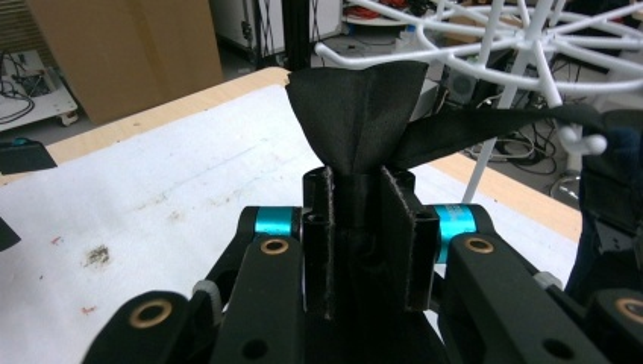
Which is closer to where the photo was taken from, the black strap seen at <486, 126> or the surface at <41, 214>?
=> The black strap seen at <486, 126>, it seems.
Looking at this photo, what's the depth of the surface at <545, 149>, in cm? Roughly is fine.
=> Looks like 149 centimetres.
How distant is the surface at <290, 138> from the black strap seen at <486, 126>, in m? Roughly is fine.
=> Close to 0.37 metres.
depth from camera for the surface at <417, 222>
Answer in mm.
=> Depth: 74 millimetres.
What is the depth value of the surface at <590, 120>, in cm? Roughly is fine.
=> Depth: 11 centimetres.
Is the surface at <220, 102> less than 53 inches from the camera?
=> Yep
